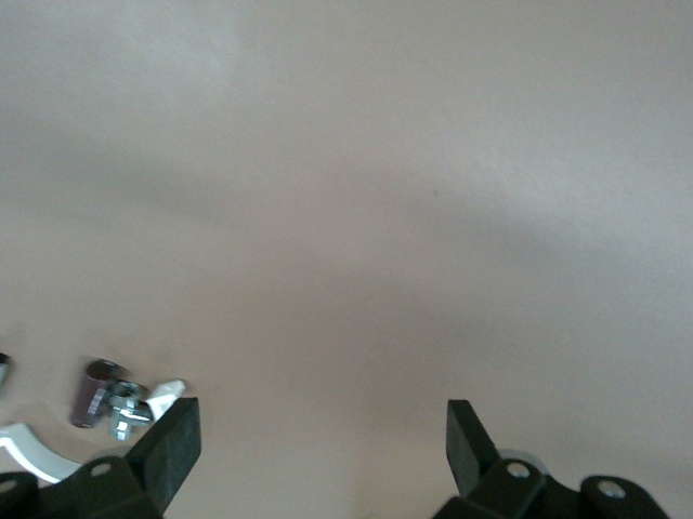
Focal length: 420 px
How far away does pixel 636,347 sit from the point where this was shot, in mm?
434 mm
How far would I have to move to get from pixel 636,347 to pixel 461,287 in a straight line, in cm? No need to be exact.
21 cm
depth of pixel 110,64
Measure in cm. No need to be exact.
33 cm
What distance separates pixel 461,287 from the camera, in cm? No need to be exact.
40 cm
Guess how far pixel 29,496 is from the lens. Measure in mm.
96 mm
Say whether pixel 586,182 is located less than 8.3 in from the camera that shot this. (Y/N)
N
